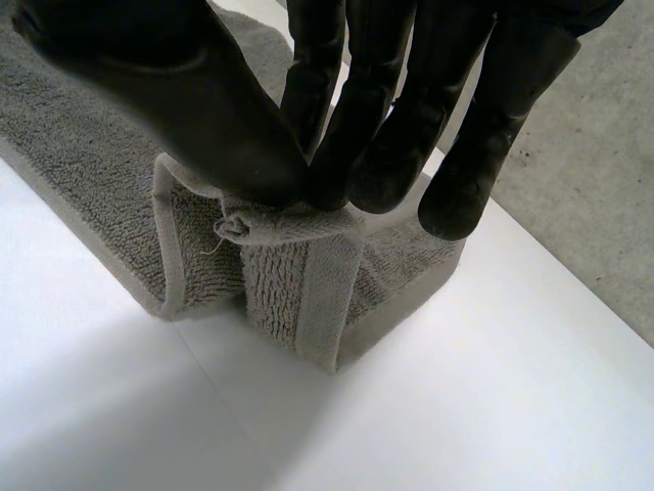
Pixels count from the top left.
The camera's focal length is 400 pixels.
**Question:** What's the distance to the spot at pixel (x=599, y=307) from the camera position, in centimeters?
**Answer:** 52.4 cm.

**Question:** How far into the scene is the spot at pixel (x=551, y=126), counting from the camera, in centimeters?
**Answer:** 54.5 cm.

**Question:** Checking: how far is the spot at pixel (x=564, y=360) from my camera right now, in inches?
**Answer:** 15.8 in.

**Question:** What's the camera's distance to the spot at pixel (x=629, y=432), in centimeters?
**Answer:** 37.3 cm.

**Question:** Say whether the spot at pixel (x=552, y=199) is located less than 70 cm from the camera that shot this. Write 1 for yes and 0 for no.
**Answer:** 1

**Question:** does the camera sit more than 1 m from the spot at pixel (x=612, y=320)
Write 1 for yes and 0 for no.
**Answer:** 0

